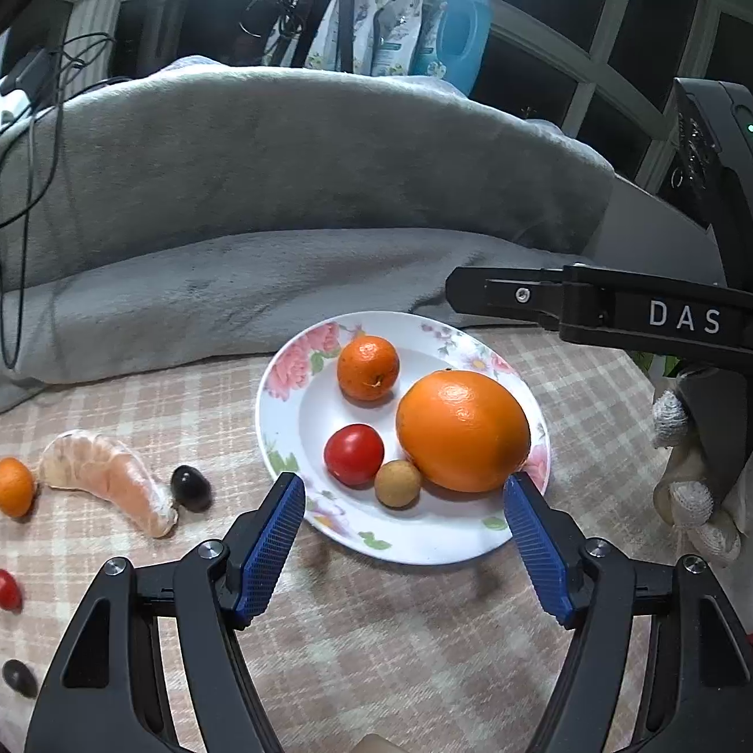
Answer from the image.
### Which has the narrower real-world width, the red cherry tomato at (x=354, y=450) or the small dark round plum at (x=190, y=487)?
small dark round plum

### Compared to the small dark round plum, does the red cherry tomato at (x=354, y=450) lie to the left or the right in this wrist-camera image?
right

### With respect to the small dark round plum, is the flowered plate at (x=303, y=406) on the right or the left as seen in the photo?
right

